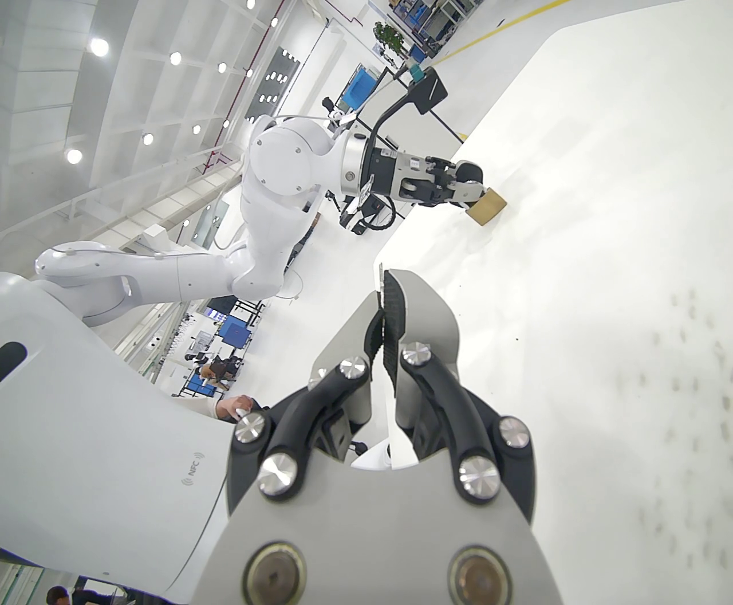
| farther target (the surface at (x=177, y=43), the brass padlock at (x=487, y=208)) | The surface at (x=177, y=43) |
| the surface at (x=265, y=149) camera distance | 312 millimeters |
| camera range to the surface at (x=323, y=72) | 5253 millimeters |
